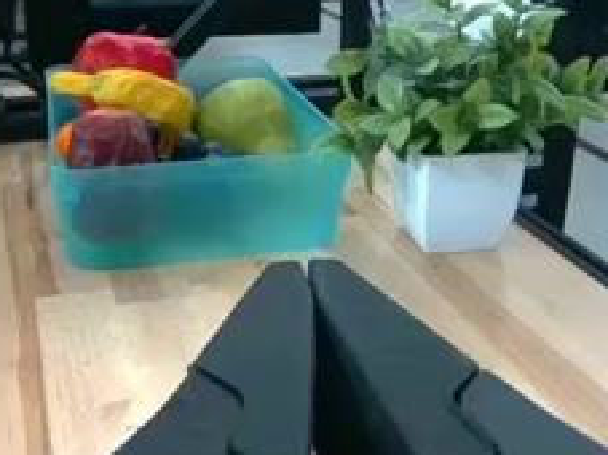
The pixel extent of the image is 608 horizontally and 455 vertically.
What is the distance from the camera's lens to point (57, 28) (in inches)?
40.62

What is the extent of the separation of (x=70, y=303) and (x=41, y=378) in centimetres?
7.4

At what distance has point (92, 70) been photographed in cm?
62.5

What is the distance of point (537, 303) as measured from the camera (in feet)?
1.631

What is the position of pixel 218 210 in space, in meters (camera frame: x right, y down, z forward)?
(-0.053, -0.011, 0.522)

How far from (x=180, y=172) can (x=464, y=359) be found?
43.2cm

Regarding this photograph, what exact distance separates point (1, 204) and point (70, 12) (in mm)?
502

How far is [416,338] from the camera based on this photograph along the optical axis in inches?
3.31

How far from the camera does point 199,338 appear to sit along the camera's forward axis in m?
0.450

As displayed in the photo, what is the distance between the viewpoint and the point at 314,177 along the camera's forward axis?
1.739ft

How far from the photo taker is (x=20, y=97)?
2.479ft

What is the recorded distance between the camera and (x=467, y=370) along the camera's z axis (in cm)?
7.8

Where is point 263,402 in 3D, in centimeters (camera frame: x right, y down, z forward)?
(-0.3, 1.4, 7.0)

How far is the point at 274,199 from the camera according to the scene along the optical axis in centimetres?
53.0

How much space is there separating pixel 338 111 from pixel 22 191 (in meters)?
0.246

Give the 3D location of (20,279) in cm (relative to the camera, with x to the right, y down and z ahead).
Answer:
(-16.7, 3.0, 50.0)

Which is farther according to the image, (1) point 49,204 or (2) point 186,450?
(1) point 49,204

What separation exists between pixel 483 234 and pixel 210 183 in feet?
0.566

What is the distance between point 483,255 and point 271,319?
47.7cm
